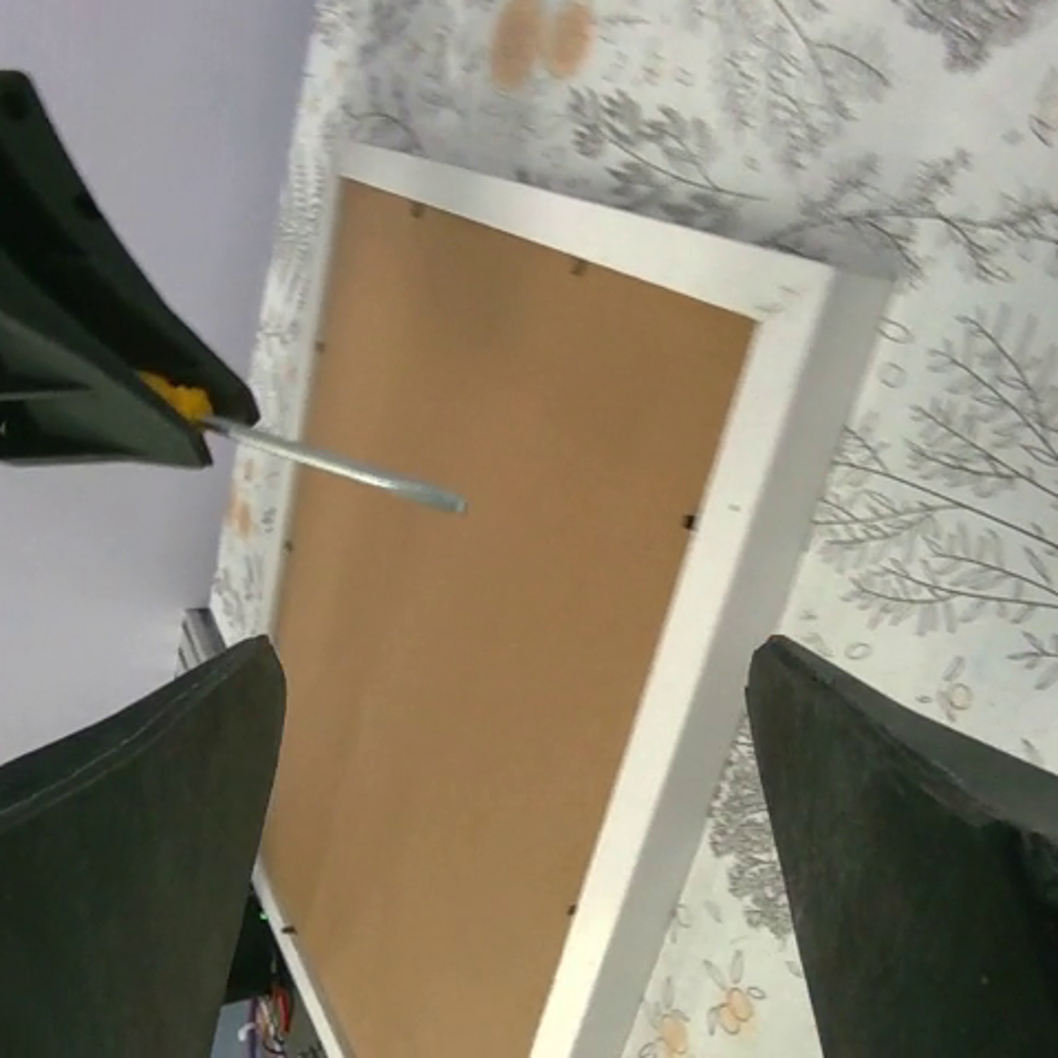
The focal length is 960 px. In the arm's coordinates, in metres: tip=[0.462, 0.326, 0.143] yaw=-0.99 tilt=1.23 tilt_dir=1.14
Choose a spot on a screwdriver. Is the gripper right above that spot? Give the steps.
Screwdriver: at (188, 397)
Going straight down, the gripper lands at: (993, 630)
Gap right in the picture ≈ -0.163 m
Gap up in the picture ≈ 0.067 m
Picture right, in the arm's axes = (cos(yaw), sin(yaw)) = (cos(-0.99), sin(-0.99)) = (0.549, -0.836)
Picture up, in the arm's axes = (-sin(yaw), cos(yaw)) = (0.836, 0.549)
Move = gap right * picture right + gap up * picture up = -0.163 * (0.549, -0.836) + 0.067 * (0.836, 0.549) = (-0.033, 0.173) m
Target = tip + move = (0.462, 0.326) + (-0.033, 0.173) = (0.429, 0.499) m
Distance to move = sqrt((-0.033)^2 + 0.173^2) = 0.176 m
Lined up (within 0.02 m)? 0.176 >= 0.02, so no
